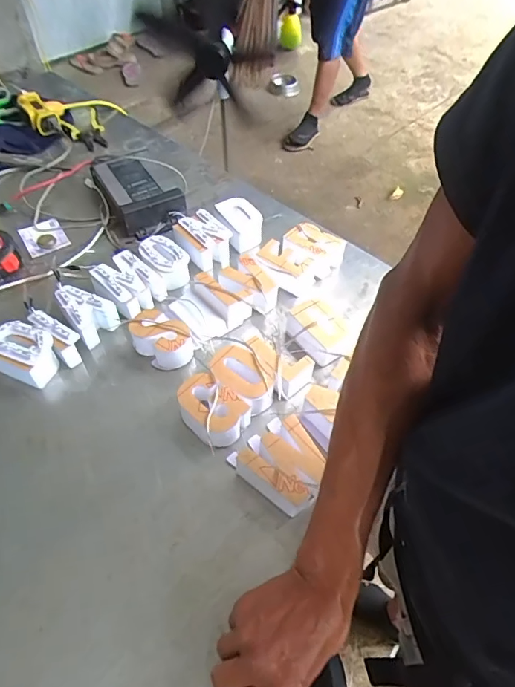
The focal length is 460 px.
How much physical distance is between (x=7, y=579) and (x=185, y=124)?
7.557 ft

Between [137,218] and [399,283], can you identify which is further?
[137,218]

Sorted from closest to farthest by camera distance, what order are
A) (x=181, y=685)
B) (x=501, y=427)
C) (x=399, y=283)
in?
1. (x=501, y=427)
2. (x=399, y=283)
3. (x=181, y=685)

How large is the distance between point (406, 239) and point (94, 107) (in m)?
1.39

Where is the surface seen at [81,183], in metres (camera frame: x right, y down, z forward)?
(-0.328, -0.299, 0.856)

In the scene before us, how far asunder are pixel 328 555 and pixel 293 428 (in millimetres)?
174

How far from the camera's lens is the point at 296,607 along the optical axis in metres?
0.36

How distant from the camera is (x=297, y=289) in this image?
0.73 meters

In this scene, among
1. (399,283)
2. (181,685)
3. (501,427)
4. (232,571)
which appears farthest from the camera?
(232,571)

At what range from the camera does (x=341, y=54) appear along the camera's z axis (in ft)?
7.52

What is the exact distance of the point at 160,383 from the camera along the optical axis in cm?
62.4

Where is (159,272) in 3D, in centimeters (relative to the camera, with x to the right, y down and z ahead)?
(-14.5, -10.6, 68.1)

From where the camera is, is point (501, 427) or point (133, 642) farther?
point (133, 642)

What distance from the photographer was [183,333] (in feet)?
2.02

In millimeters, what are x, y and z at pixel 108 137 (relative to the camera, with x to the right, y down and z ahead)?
(-311, -431, 957)

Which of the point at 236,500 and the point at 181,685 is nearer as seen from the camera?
the point at 181,685

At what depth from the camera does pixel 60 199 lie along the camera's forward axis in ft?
2.70

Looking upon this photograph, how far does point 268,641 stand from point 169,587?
0.525ft

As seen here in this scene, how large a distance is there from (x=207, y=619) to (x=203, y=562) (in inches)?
2.08

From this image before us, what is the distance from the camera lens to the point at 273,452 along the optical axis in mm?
517

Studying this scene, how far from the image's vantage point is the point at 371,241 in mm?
1957

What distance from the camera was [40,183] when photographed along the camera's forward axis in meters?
0.82

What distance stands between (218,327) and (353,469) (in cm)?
34.2
